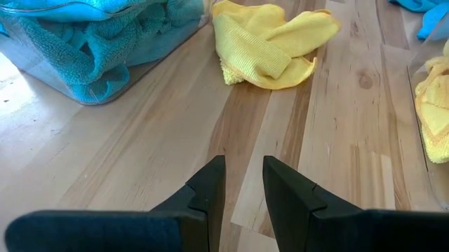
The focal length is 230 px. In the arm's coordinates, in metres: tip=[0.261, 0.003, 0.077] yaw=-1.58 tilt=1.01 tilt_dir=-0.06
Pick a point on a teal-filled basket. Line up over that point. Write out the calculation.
Teal-filled basket: pixel (85, 83)
Going straight down, the gripper lands at: (231, 220)
Offset right in the picture ~ -0.135 m
Offset up in the picture ~ 0.108 m
Picture right, in the arm's axes = (cos(yaw), sin(yaw)) = (cos(-1.58), sin(-1.58)) = (-0.009, -1.000)
Picture up, in the arm's axes = (-sin(yaw), cos(yaw)) = (1.000, -0.009)
Move = offset right * picture right + offset up * picture up = -0.135 * (-0.009, -1.000) + 0.108 * (1.000, -0.009) = (0.109, 0.134) m
Target = tip + move = (0.261, 0.003) + (0.109, 0.134) = (0.370, 0.137) m
Distance to move = sqrt(0.109**2 + 0.134**2) = 0.173 m
Lined up before moving (within 0.02 m)? 0.173 >= 0.02, so no
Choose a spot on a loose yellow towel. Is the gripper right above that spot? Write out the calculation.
Loose yellow towel: pixel (269, 43)
Going straight down, the gripper lands at: (231, 220)
Offset right in the picture ~ 0.044 m
Offset up in the picture ~ 0.186 m
Picture right, in the arm's axes = (cos(yaw), sin(yaw)) = (cos(-1.58), sin(-1.58)) = (-0.009, -1.000)
Picture up, in the arm's axes = (-sin(yaw), cos(yaw)) = (1.000, -0.009)
Move = offset right * picture right + offset up * picture up = 0.044 * (-0.009, -1.000) + 0.186 * (1.000, -0.009) = (0.186, -0.046) m
Target = tip + move = (0.261, 0.003) + (0.186, -0.046) = (0.447, -0.043) m
Distance to move = sqrt(0.186**2 + (-0.046)**2) = 0.192 m
Lined up (within 0.02 m)? 0.192 >= 0.02, so no
